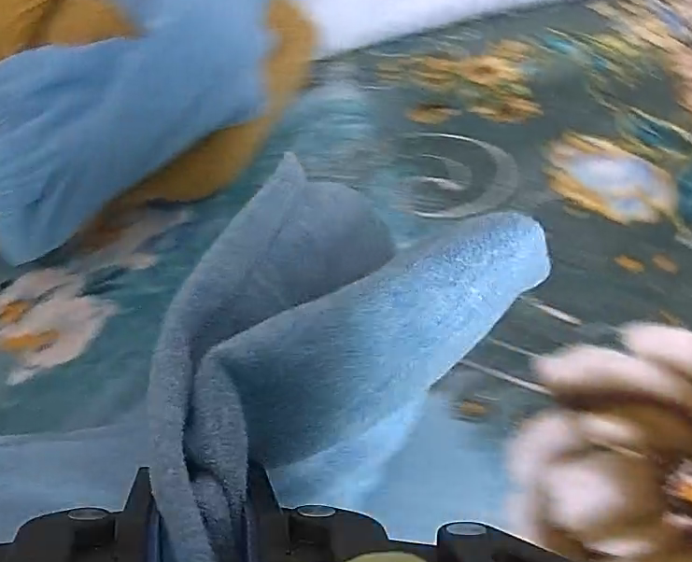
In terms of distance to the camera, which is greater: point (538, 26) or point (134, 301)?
Point (538, 26).

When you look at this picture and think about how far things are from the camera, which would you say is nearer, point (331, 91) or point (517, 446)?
Point (517, 446).

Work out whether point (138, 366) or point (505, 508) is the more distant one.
Point (138, 366).

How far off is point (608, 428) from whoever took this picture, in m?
0.287 m.

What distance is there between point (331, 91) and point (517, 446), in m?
0.341 m.

